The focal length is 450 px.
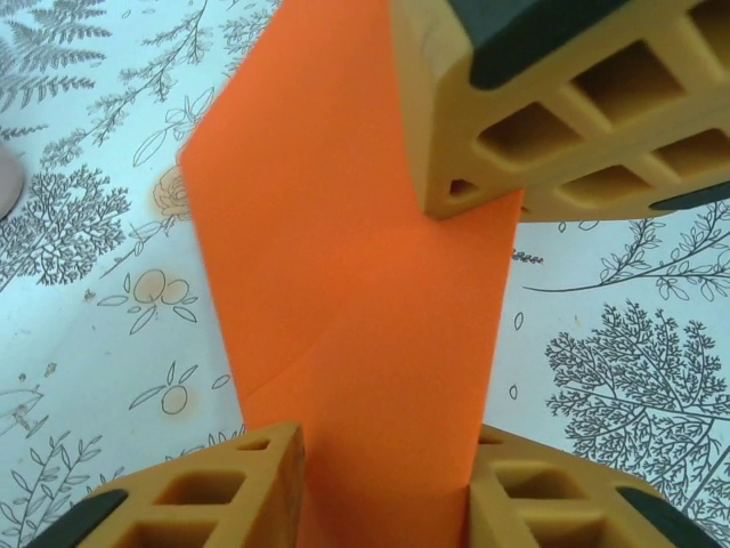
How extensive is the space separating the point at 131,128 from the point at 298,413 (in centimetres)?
15.3

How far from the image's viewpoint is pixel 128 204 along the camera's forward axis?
17.2 cm

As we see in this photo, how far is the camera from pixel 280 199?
0.125m

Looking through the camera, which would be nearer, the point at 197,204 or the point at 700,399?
the point at 700,399

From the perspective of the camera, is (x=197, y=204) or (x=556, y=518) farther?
(x=197, y=204)

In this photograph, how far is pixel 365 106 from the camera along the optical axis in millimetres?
104

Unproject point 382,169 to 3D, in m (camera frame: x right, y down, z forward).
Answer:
(0.005, -0.022, 0.097)

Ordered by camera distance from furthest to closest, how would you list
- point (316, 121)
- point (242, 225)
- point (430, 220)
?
point (242, 225) → point (316, 121) → point (430, 220)

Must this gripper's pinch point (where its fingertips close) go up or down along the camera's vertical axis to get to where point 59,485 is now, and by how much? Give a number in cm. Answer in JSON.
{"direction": "down", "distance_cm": 2.5}

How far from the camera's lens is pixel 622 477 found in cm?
6.5

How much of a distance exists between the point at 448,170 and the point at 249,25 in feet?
0.655

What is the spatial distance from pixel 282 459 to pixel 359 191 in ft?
0.189

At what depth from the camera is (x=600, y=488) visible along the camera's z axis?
0.205ft

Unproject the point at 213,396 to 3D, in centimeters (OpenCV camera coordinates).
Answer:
(-4.4, 3.6, 13.3)

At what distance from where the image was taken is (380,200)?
9.5 centimetres

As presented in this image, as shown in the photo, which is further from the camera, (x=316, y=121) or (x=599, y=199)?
(x=316, y=121)

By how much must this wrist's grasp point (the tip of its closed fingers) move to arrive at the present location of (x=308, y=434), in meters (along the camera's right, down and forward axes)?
(-0.014, 0.002, 0.010)

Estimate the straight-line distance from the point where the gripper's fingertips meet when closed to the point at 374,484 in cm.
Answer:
0.9

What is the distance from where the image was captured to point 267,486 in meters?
0.065

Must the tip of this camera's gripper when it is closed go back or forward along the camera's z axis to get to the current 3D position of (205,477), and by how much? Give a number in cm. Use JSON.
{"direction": "back", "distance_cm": 2.2}

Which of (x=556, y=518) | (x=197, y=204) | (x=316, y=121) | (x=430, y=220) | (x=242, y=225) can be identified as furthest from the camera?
(x=197, y=204)

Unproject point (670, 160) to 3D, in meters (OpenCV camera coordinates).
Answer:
(0.040, -0.015, 0.058)

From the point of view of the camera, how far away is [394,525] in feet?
0.268

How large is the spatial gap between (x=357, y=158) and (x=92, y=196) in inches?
5.02

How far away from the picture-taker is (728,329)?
0.127 m

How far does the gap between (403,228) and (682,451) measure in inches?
3.76

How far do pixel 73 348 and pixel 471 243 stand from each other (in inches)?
5.36
